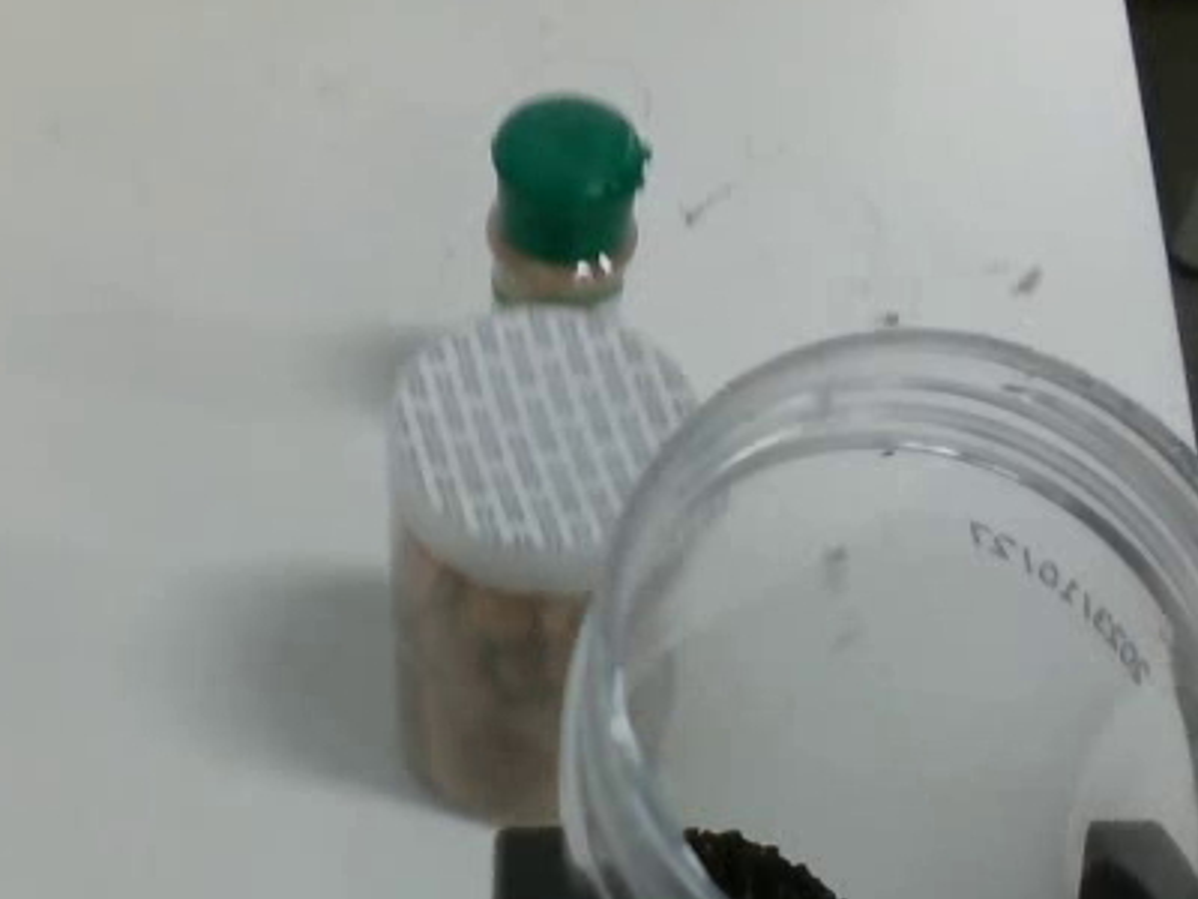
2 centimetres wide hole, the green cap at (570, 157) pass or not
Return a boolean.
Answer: False
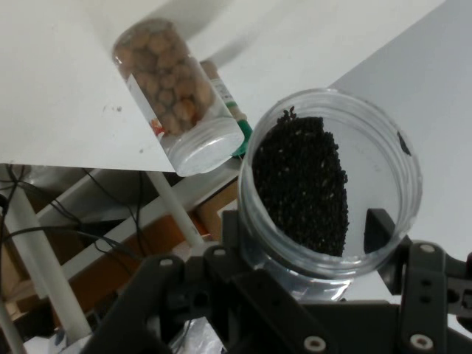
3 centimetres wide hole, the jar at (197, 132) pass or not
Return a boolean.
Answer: False
